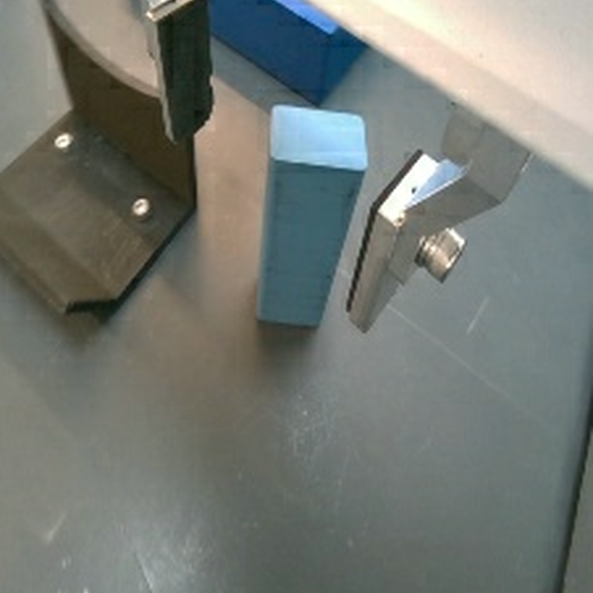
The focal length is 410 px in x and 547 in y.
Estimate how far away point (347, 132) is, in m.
0.175
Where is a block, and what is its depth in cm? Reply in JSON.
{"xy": [318, 161], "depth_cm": 16.7}
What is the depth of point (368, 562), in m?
0.196
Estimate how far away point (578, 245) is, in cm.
28.5
